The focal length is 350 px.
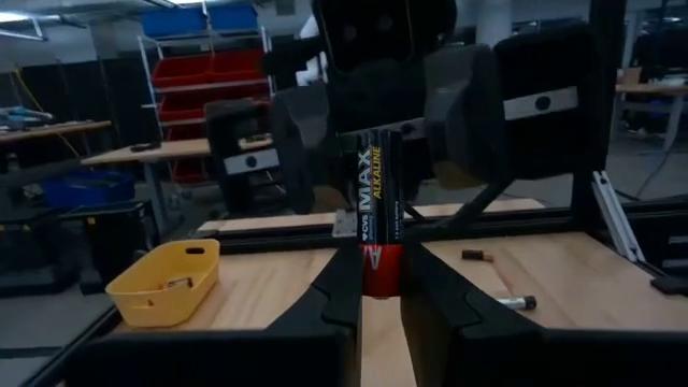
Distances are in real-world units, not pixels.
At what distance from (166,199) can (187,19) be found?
1856 mm

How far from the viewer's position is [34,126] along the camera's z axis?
3.31 m

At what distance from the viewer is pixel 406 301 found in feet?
0.30

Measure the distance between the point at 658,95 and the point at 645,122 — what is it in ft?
1.23

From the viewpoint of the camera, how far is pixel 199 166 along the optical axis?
11.396 ft

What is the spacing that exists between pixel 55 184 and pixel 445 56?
11.988 ft

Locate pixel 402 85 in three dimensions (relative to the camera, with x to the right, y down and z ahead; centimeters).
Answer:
(2.8, -5.5, 17.2)

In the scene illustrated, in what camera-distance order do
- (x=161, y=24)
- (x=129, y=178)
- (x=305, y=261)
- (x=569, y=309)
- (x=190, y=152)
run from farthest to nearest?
(x=161, y=24)
(x=129, y=178)
(x=190, y=152)
(x=305, y=261)
(x=569, y=309)

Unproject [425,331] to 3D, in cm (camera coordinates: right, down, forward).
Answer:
(1.8, 3.0, 7.7)

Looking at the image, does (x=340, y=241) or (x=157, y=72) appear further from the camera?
(x=157, y=72)

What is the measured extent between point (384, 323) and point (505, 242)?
0.30 m

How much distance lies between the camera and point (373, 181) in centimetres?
10.3

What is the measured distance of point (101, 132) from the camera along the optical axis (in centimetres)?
372.7

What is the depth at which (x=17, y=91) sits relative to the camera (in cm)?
390.3

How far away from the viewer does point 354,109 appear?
0.17 meters

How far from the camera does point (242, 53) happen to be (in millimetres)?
3611

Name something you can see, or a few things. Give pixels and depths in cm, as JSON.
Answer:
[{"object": "upright battery", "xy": [378, 216], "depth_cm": 10.1}]

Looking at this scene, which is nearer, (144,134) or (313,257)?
(313,257)
